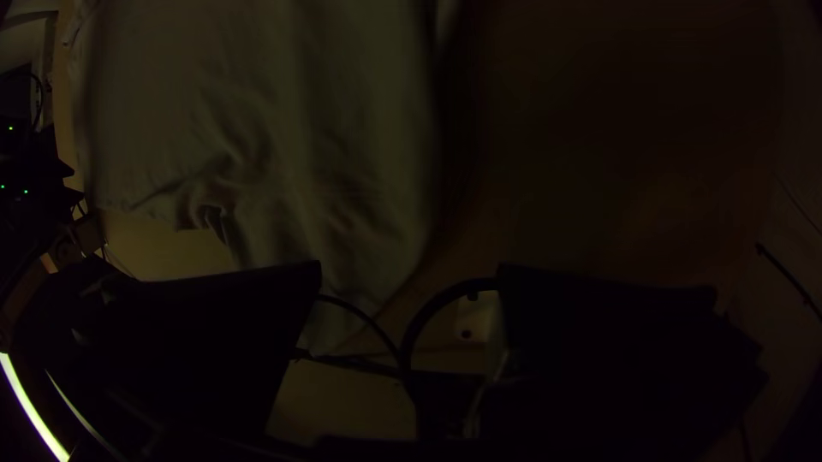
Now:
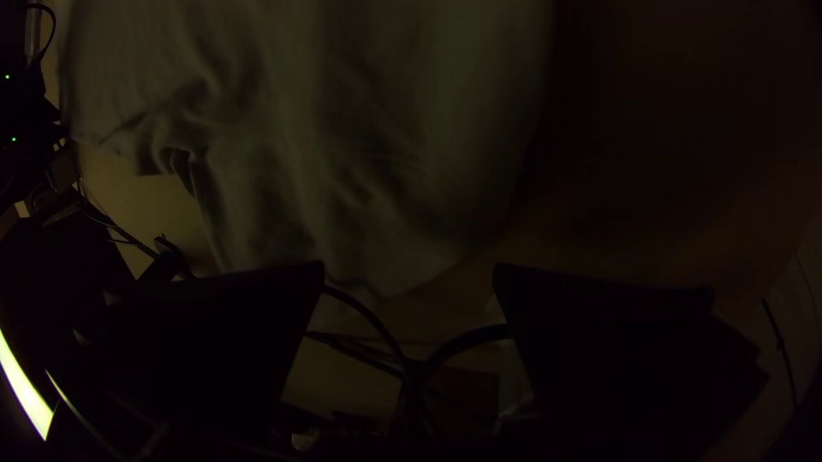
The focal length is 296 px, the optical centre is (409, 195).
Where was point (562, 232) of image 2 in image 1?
[499, 229]
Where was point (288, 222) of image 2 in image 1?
[300, 253]
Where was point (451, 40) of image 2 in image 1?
[382, 112]
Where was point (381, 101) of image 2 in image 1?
[349, 157]
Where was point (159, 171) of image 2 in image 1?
[195, 226]
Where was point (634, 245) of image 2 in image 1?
[568, 229]
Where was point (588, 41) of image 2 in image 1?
[476, 87]
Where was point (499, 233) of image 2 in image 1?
[450, 239]
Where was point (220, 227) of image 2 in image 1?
[247, 265]
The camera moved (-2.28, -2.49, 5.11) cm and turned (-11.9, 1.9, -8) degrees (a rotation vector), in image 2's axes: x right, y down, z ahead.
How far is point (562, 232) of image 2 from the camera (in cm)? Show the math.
In image 1: (499, 229)
Lens distortion: too large to triangulate
Estimated depth ~ 12.0 cm
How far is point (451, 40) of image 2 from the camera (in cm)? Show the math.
In image 1: (382, 112)
Lens distortion: too large to triangulate
Estimated depth ~ 7.9 cm
